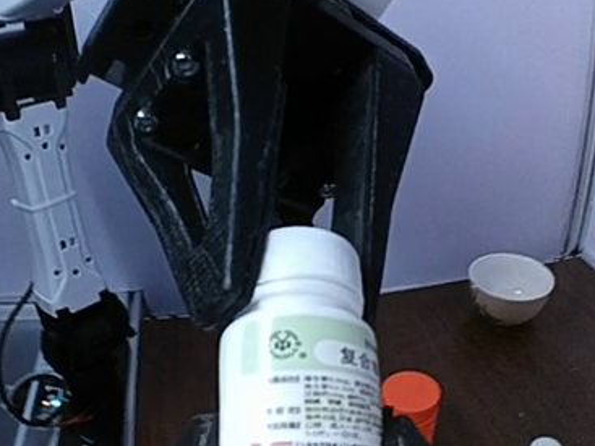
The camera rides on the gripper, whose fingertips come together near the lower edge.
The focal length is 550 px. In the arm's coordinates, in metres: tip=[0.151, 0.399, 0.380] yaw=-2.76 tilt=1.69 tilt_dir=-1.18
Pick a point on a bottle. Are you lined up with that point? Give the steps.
Bottle: at (302, 393)
Spot straight below the gripper: (302, 439)
Gap right in the picture ~ -0.001 m
Gap up in the picture ~ -0.007 m, ignoring height (the point only appears above the landing spot because of the viewpoint)
Picture right, in the arm's axes = (cos(yaw), sin(yaw)) = (cos(-2.76), sin(-2.76)) = (-0.928, -0.372)
Picture up, in the arm's axes = (-sin(yaw), cos(yaw)) = (0.372, -0.928)
Move = gap right * picture right + gap up * picture up = -0.001 * (-0.928, -0.372) + (-0.007) * (0.372, -0.928) = (-0.002, 0.007) m
New position = tip + move = (0.151, 0.399) + (-0.002, 0.007) = (0.149, 0.406) m
Length of the move = sqrt((-0.002)**2 + 0.007**2) = 0.007 m
Lined up (within 0.02 m)? 0.007 < 0.02, so yes
